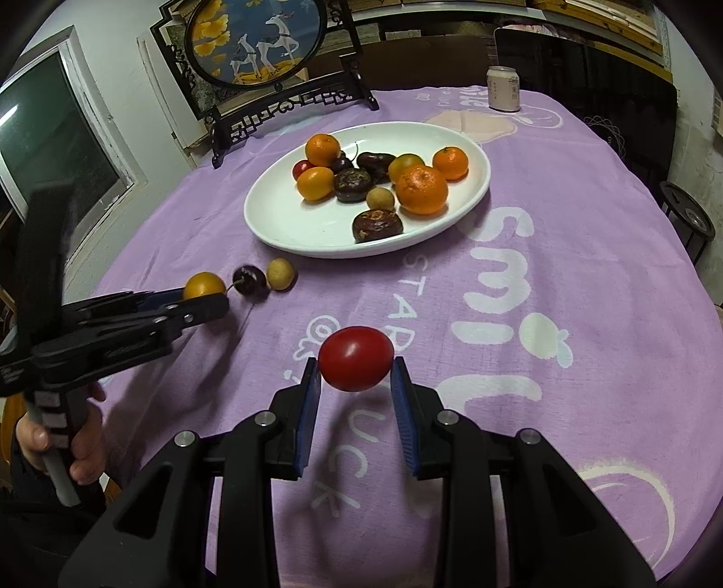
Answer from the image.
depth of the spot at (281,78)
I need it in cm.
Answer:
That's 45.6cm.
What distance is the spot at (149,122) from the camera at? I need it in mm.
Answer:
The camera is 897mm from the spot at (149,122).
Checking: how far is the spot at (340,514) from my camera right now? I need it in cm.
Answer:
Maybe 11.4cm.
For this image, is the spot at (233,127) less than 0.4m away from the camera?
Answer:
Nope.
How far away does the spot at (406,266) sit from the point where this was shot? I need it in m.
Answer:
Approximately 0.210m.
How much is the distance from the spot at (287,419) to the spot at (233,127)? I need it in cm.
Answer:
Close to 68.8cm.
